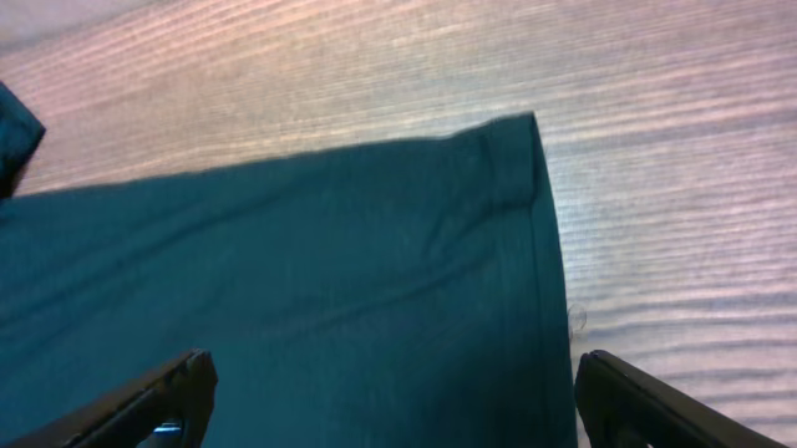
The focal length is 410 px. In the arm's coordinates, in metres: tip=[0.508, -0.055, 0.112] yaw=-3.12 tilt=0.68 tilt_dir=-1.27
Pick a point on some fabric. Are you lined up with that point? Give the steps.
Fabric: pixel (353, 266)
Spot straight below the gripper: (444, 340)
Error right in the image ~ -0.050 m
Error up in the image ~ 0.038 m
Image right, in the arm's axes = (cos(yaw), sin(yaw)) = (cos(-3.12), sin(-3.12)) = (-1.000, -0.022)
Image up, in the arm's axes = (-sin(yaw), cos(yaw)) = (0.022, -1.000)
Move = error right * image right + error up * image up = -0.050 * (-1.000, -0.022) + 0.038 * (0.022, -1.000) = (0.051, -0.037) m
Target = tip + move = (0.508, -0.055) + (0.051, -0.037) = (0.559, -0.092) m
Distance to move = sqrt(0.051**2 + (-0.037)**2) = 0.063 m
Lined up (within 0.02 m)? 0.063 >= 0.02, so no
